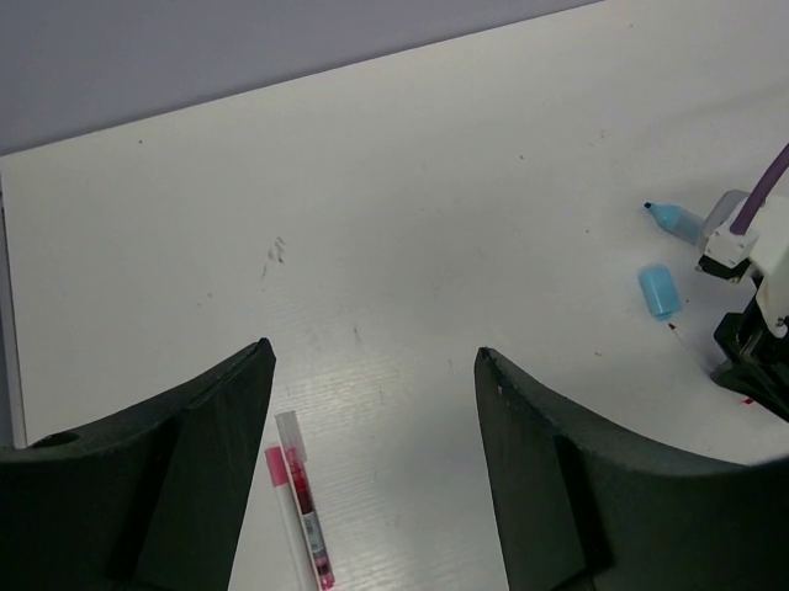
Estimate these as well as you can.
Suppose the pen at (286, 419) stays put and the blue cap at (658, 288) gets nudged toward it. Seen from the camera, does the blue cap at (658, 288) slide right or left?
Left.
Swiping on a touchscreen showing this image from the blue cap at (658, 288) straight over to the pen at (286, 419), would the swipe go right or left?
Left.
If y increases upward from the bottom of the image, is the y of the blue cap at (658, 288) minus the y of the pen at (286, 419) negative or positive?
Positive.
